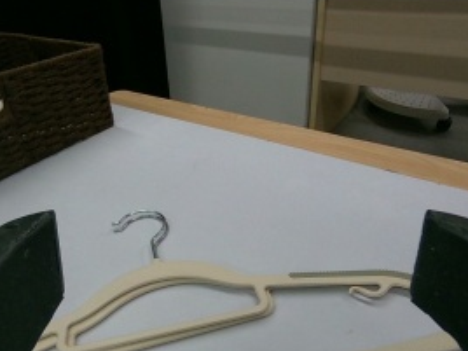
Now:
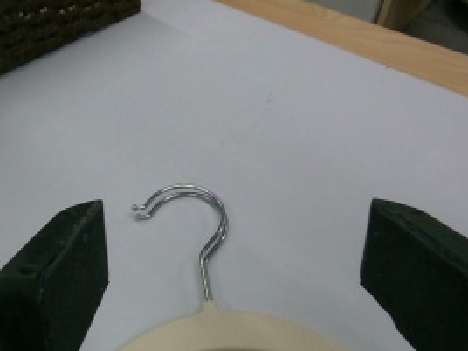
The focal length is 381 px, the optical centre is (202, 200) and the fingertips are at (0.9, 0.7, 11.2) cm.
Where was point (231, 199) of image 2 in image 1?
[170, 215]
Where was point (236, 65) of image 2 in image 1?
[175, 149]
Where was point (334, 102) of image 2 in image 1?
[234, 162]
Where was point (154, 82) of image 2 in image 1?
[123, 163]
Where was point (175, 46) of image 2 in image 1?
[135, 142]
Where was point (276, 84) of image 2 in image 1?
[200, 156]
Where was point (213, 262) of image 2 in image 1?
[160, 245]
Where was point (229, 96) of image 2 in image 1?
[170, 165]
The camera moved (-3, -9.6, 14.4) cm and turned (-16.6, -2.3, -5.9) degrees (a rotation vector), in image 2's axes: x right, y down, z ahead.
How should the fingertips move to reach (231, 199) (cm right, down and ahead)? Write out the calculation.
In image 1: (170, 215)
Lens distortion: small
With the camera's turn undone = (170, 215) rotated by (16.6, 2.3, 5.9) degrees = (189, 100)
Disparity in y = 100 − 199 = -99 px
Pixels from centre = 100 − 200 = -100 px
Depth = (focal length × move down − pixels from centre × move ahead) ÷ disparity = (381 × (-9.6) − (-100) × 14.4) ÷ (-99) = (-3657.6 − (-1440)) ÷ (-99) = -2217.6 ÷ (-99) = 22.4 cm
Right of the camera = (x − centre x) × depth ÷ focal length = (231 − 202) × 22.4 ÷ 381 = 1.7 cm
Down from the camera = (y − centre y) × depth ÷ focal length = (199 − 200) × 22.4 ÷ 381 = -0.1 cm
From the fingertips = (right, down, depth) − fingertips = (1.7, -0.1, 22.4) − (0.9, 0.7, 11.2) = (0.8, -0.8, 11.2) cm
Between the fingers? no
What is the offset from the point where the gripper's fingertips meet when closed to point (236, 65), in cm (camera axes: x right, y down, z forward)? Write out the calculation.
In image 1: (175, 149)
Lens distortion: small
With the camera's turn undone = (175, 149) rotated by (16.6, 2.3, 5.9) degrees = (201, 27)
Disparity in y = 27 − 65 = -38 px
Pixels from centre = 27 − 200 = -173 px
Depth = (focal length × move down − pixels from centre × move ahead) ÷ disparity = (381 × (-9.6) − (-173) × 14.4) ÷ (-38) = (-3657.6 − (-2491.2)) ÷ (-38) = -1166.4 ÷ (-38) = 30.7 cm
Right of the camera = (x − centre x) × depth ÷ focal length = (236 − 202) × 30.7 ÷ 381 = 2.7 cm
Down from the camera = (y − centre y) × depth ÷ focal length = (65 − 200) × 30.7 ÷ 381 = -10.9 cm
From the fingertips = (right, down, depth) − fingertips = (2.7, -10.9, 30.7) − (0.9, 0.7, 11.2) = (1.8, -11.6, 19.5) cm
Between the fingers? no
